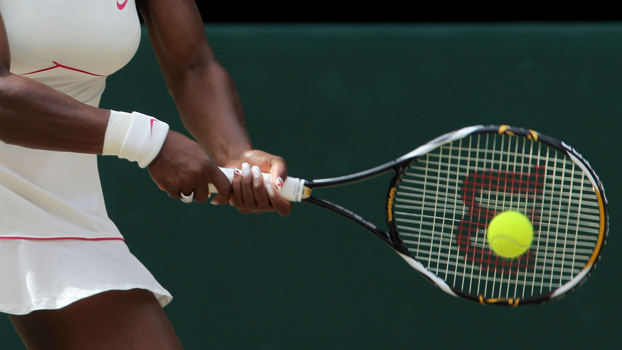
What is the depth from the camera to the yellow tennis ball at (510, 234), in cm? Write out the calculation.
Edges: (510, 210), (510, 258)
Real span parallel to the image plane: about 6.5 cm
Span in the image = 258 - 210 = 48 px
Focal length: about 11240 px
Distance = focal length * real span / span in the image = 11240 * 6.5 / 48 = 1522.1 cm
